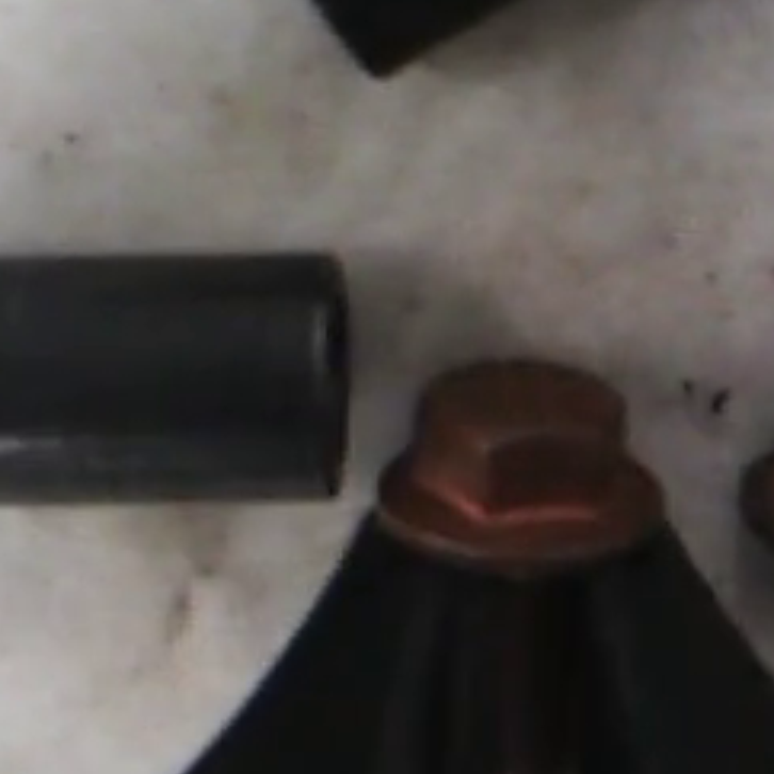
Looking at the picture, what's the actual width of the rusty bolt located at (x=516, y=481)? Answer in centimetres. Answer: approx. 1.8 cm
